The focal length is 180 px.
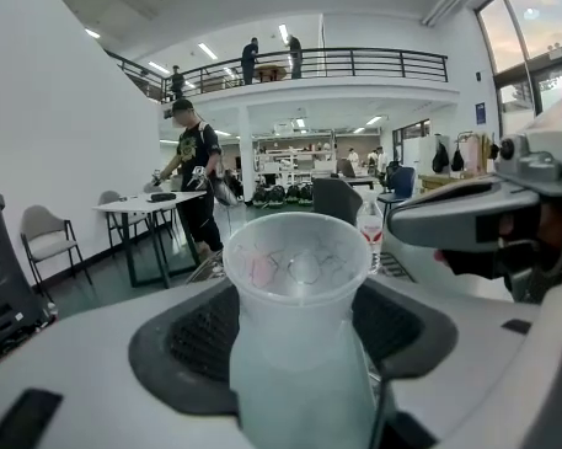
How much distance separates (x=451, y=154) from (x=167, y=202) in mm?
5608

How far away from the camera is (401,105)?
3.775 metres

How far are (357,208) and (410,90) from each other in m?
3.957

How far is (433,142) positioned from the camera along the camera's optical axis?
11.885ft

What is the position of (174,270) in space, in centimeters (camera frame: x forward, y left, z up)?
(168.9, 102.7, -46.7)

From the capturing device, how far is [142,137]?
7.345 feet

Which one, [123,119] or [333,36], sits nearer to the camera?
[123,119]

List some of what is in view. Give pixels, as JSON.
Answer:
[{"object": "cup", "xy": [294, 281]}]

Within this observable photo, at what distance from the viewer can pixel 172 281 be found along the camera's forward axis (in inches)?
62.65

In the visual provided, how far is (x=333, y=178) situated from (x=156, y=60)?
26.385 feet

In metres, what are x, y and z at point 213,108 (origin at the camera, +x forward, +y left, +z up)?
(3.717, 1.655, 2.679)

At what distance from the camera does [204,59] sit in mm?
5019

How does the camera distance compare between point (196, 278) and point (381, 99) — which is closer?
point (196, 278)

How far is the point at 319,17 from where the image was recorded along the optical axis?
10.417ft

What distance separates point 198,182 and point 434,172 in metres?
5.269

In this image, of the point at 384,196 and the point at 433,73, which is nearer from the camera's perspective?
the point at 384,196

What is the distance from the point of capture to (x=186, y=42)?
3.907m

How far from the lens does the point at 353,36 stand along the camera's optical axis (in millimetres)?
3004
